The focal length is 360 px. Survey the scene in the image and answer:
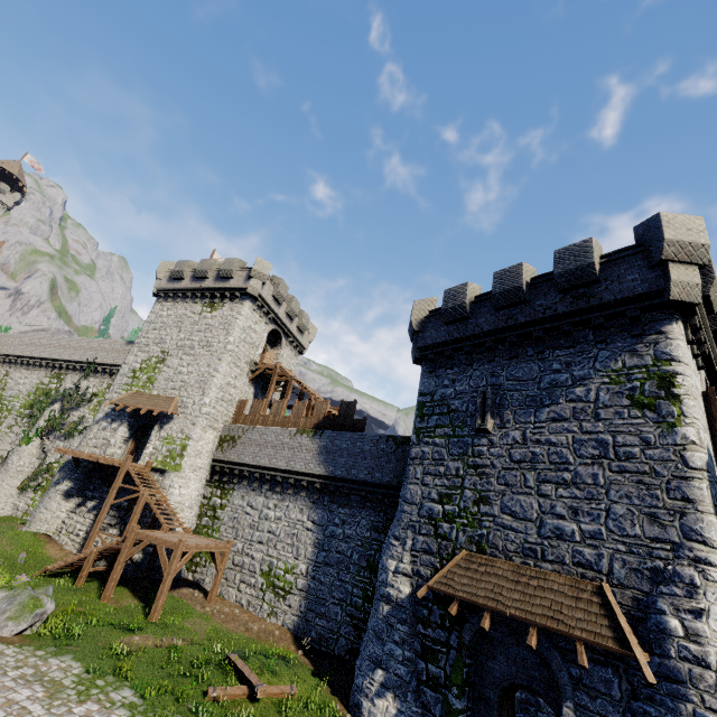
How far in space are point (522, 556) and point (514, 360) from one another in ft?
22.9

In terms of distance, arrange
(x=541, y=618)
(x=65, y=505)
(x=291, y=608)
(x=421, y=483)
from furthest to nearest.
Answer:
(x=65, y=505)
(x=291, y=608)
(x=421, y=483)
(x=541, y=618)

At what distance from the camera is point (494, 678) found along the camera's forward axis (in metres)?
10.8

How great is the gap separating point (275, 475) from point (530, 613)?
15.8 meters

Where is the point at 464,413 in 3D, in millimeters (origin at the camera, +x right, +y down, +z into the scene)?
(4430, 2320, 15000)

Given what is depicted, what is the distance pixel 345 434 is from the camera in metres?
20.7

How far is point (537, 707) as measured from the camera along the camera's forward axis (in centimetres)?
1553

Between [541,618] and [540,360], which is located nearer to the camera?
[541,618]

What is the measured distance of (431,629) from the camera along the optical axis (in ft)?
40.3

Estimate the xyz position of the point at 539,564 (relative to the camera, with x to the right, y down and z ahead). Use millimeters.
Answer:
(5481, 6227, 10859)

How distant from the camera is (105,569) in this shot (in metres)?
18.8

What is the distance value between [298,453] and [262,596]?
763 cm

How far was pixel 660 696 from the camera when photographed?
7965 millimetres

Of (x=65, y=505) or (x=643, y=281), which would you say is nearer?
(x=643, y=281)

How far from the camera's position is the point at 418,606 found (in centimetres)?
1293

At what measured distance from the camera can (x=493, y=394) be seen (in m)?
14.3

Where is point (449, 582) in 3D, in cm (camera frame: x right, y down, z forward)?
(301, 736, 1180)

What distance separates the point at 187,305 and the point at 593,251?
28726 mm

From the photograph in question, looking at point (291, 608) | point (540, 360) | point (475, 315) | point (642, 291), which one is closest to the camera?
point (642, 291)

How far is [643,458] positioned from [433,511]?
23.7 feet

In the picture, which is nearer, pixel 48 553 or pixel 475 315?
pixel 475 315

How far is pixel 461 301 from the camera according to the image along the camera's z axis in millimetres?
16484

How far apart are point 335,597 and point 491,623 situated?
28.7 ft
